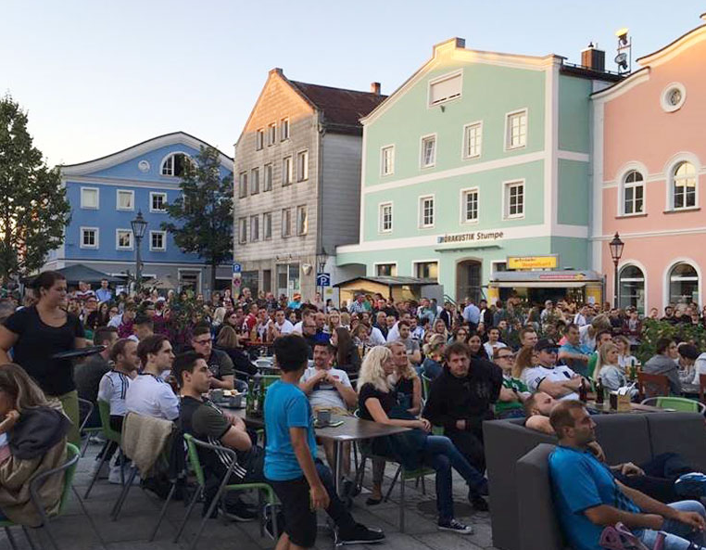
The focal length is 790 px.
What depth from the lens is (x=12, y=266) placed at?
3506 centimetres

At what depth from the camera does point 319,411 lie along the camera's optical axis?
6.18 m

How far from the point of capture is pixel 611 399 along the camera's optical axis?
7654mm

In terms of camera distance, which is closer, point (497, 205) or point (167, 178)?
point (497, 205)

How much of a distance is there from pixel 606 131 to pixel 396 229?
33.6 ft

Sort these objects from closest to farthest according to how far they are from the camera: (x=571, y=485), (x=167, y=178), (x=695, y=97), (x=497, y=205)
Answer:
(x=571, y=485), (x=695, y=97), (x=497, y=205), (x=167, y=178)

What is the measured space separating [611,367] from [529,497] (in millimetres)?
5204

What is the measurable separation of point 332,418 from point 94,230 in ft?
156

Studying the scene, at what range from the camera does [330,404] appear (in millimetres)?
6880

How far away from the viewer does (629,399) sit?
704cm

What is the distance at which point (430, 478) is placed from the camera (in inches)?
308

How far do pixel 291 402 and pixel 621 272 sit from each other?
24595 mm

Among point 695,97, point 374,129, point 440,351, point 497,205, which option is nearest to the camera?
point 440,351

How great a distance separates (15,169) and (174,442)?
33.4m

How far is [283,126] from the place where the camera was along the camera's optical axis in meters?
42.4

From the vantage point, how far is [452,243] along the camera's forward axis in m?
31.3

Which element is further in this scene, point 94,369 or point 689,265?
point 689,265

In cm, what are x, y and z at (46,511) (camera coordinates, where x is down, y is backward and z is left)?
(132, -432, 172)

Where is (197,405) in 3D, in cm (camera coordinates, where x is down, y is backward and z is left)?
(92, -550, 110)

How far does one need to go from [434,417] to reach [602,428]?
1.77m

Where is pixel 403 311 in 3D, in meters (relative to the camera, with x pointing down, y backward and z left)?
(0.94, -20.39, -1.30)

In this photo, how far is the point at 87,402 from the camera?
25.0ft

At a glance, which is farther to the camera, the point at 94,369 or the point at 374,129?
the point at 374,129
